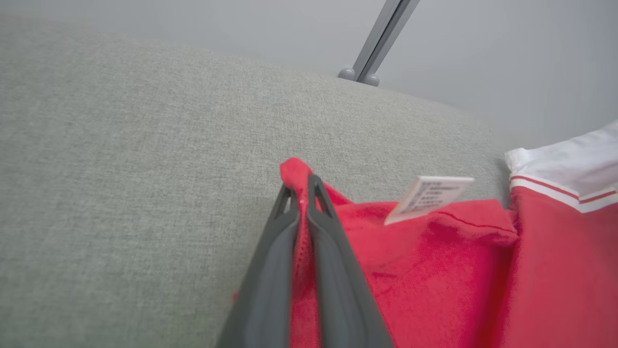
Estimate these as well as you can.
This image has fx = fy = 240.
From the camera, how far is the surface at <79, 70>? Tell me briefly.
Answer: The surface at <79, 70> is at a depth of 17.0 centimeters.
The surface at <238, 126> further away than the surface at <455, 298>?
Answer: Yes
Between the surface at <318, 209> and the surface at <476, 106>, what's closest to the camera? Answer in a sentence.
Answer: Between the surface at <476, 106> and the surface at <318, 209>, the nearer to the camera turns out to be the surface at <318, 209>.
